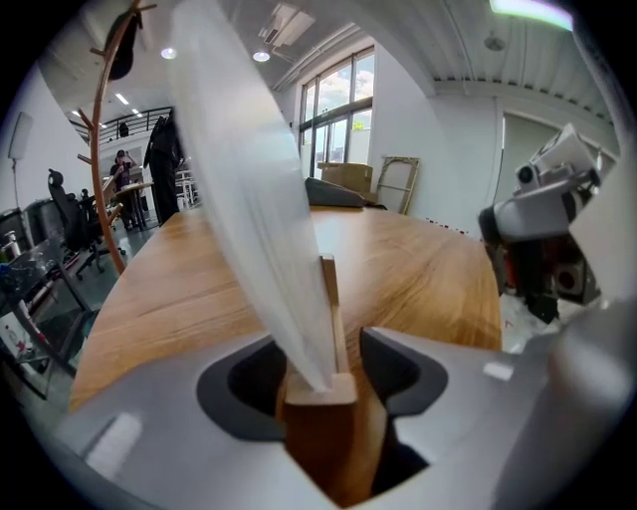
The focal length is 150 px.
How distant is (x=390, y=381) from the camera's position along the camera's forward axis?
0.069 metres

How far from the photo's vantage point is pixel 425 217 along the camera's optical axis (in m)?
2.135

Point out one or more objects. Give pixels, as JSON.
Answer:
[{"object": "coat rack", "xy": [97, 151]}, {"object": "white printed card", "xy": [253, 189]}]

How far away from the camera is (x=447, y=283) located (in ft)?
0.620

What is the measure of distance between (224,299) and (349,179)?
260.7cm

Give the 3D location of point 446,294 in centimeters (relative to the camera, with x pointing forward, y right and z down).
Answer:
(16.6, 17.0, 5.5)

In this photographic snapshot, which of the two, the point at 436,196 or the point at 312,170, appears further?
the point at 312,170

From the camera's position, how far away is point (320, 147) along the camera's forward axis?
4.027 m

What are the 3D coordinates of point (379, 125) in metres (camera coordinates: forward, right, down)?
(2.253, 1.125, -2.497)

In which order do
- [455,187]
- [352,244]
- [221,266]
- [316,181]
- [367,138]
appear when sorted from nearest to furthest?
[221,266] → [352,244] → [316,181] → [455,187] → [367,138]

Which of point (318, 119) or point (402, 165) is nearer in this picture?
point (402, 165)

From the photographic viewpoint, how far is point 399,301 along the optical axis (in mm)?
156

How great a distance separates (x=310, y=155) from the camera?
4.354 m

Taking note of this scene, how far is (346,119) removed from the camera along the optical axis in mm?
3029

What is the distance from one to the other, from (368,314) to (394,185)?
2843 millimetres

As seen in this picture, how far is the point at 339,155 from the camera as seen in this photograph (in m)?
3.576

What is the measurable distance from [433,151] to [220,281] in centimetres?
293.7

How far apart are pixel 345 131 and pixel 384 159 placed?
1662 millimetres
